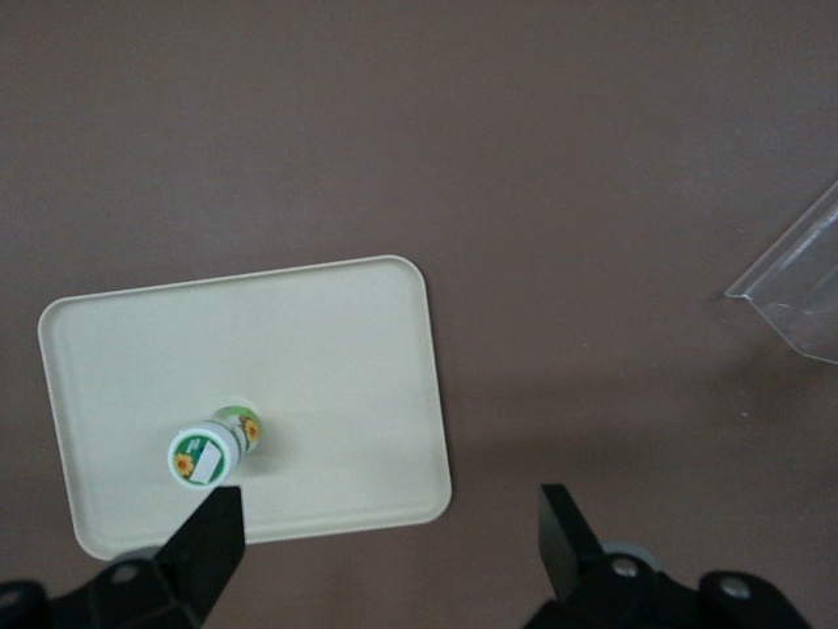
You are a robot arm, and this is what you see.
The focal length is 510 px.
the tray width estimate: 27.2cm
the gum bottle vs the tray nearer: the gum bottle
spatial distance the gum bottle at pixel (206, 451) to the tray at pixel (326, 342): 14.9cm
